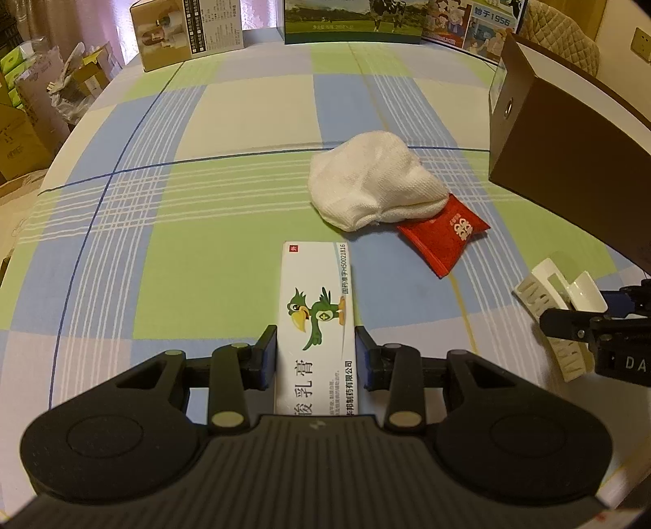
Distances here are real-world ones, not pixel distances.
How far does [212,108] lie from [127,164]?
0.12 meters

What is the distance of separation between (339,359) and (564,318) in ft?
0.46

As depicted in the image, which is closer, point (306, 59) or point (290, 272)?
point (290, 272)

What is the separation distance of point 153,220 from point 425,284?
215 mm

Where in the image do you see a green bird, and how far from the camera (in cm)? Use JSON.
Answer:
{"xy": [315, 318], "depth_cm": 14.7}

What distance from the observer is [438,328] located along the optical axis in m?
0.18

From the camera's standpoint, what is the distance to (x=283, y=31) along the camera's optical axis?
1.389 ft

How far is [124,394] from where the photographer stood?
6.0 cm

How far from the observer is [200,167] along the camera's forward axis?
0.26 metres

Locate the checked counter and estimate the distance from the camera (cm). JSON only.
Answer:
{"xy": [204, 252], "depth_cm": 20.7}

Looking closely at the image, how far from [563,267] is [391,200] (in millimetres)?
176

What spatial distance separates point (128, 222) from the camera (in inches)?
8.73

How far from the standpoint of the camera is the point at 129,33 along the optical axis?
937 mm

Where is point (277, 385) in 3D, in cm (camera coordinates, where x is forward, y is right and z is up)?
(13.1, -1.9, -5.8)

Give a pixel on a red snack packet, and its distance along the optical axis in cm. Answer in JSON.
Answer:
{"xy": [444, 236], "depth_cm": 19.7}

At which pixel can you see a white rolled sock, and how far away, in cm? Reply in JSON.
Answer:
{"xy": [372, 181], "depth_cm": 19.4}

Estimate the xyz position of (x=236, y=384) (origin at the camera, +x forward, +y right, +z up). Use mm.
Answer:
(76, -22, -34)

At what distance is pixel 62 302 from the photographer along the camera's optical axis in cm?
17.7

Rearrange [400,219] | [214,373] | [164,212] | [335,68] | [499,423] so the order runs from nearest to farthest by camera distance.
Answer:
[499,423]
[214,373]
[400,219]
[164,212]
[335,68]

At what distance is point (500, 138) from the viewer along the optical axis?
245 millimetres
